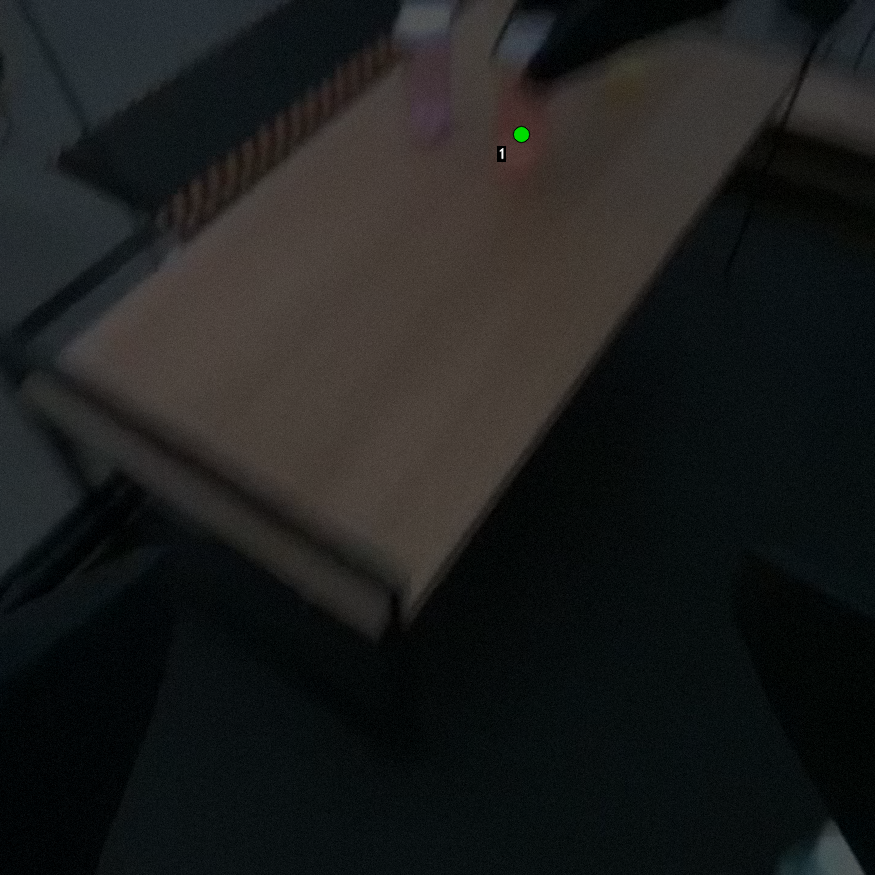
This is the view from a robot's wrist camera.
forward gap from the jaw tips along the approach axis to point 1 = 0.285 metres.
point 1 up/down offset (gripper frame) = Up 0.066 metres.
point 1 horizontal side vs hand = Right.
